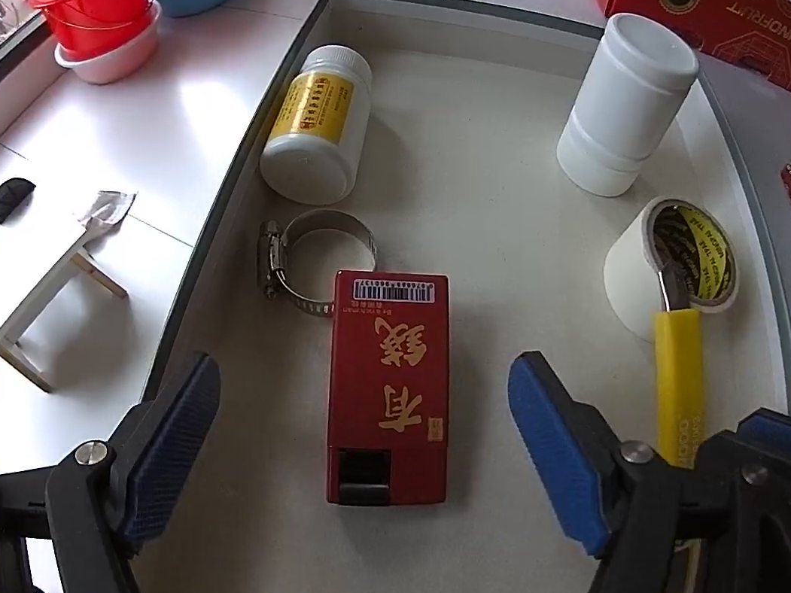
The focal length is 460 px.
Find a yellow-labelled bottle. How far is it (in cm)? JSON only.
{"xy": [320, 120], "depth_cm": 15.5}
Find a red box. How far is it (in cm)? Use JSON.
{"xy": [388, 387], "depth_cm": 12.0}
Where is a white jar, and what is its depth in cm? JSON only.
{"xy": [628, 105], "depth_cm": 13.7}
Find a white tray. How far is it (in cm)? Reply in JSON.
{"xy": [473, 147], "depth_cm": 19.3}
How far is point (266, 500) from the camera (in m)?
0.120
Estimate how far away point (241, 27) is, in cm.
117.2
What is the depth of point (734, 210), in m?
0.150
